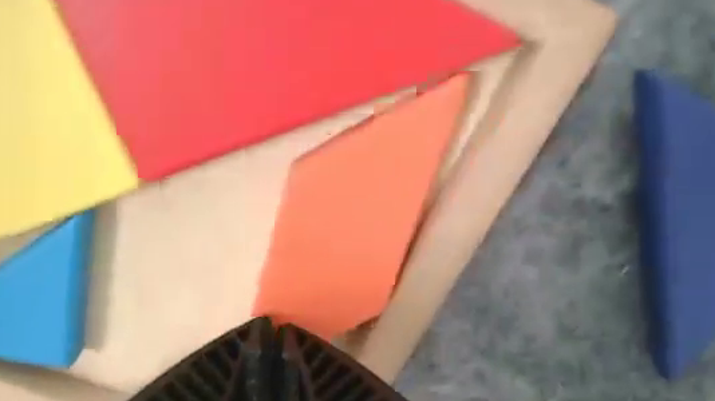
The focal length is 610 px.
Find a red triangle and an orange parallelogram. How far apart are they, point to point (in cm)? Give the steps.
Red triangle: at (255, 30), depth ≈ 10.7 cm
Orange parallelogram: at (356, 215), depth ≈ 12.3 cm
Difference across the image ≈ 3.8 cm
Depth difference = 12.3 - 10.7 = 1.6 cm
Total distance = √(difference across the image² + depth difference²) = √(3.8² + 1.6²) = 4.1 cm
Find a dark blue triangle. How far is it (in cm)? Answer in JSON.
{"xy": [691, 215], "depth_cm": 11.8}
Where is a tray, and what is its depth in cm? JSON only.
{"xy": [550, 95], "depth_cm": 11.2}
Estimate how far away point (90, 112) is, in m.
0.11
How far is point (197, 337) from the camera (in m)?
0.14
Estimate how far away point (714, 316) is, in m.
0.12
